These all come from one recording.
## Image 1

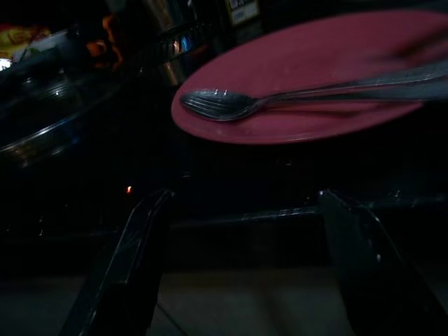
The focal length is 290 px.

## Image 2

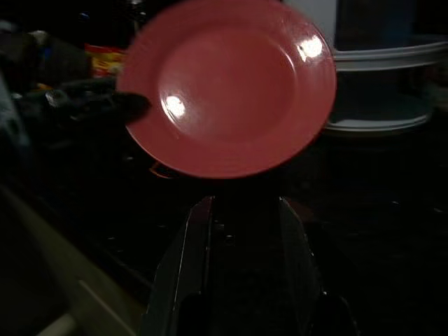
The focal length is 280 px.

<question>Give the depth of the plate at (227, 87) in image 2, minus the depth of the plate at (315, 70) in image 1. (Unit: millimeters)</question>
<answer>49 mm.</answer>
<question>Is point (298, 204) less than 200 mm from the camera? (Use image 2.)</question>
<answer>Yes.</answer>
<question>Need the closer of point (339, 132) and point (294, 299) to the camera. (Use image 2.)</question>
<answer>Point (294, 299).</answer>
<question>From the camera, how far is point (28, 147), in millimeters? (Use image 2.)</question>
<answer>221 mm.</answer>
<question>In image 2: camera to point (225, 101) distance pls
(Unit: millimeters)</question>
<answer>284 mm.</answer>
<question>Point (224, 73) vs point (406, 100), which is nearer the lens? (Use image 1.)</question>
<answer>Point (406, 100).</answer>
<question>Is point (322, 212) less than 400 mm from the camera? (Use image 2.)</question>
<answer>Yes.</answer>
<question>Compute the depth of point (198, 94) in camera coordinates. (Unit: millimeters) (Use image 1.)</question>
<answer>229 mm.</answer>
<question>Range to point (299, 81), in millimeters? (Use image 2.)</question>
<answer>279 mm.</answer>
